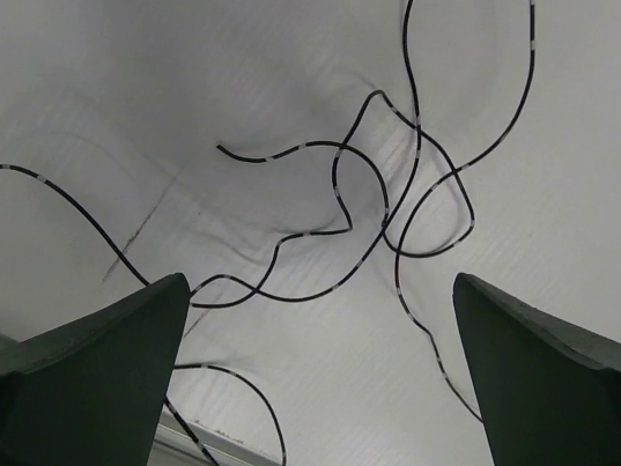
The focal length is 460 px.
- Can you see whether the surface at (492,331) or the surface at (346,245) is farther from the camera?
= surface at (346,245)
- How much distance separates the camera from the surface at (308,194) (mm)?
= 175
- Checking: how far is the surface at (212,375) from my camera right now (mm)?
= 205
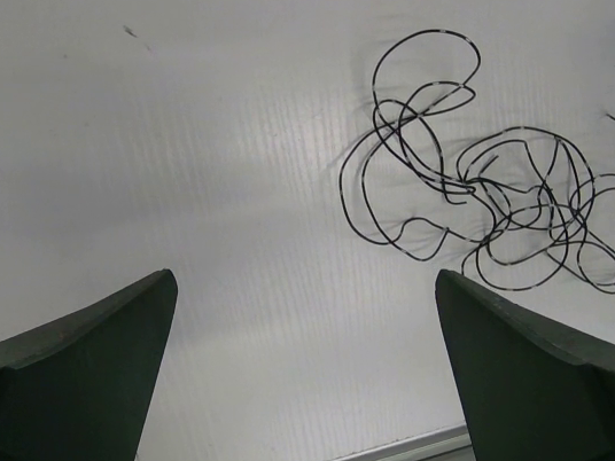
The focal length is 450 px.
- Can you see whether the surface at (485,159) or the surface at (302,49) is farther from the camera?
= surface at (485,159)
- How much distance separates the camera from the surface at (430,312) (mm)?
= 288
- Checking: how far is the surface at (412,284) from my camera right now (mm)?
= 281
